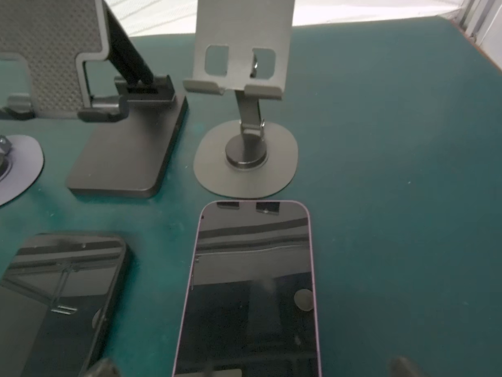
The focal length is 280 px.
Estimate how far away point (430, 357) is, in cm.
14.3
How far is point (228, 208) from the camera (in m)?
0.20
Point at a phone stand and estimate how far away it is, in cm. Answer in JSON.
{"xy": [247, 152], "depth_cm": 22.6}
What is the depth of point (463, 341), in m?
0.15
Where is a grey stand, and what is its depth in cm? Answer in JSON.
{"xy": [51, 24], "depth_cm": 14.6}
